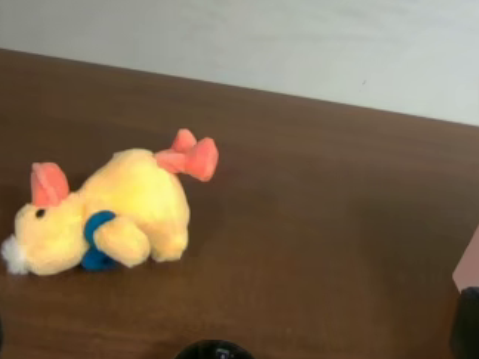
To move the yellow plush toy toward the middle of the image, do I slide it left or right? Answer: right
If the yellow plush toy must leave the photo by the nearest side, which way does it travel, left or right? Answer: left
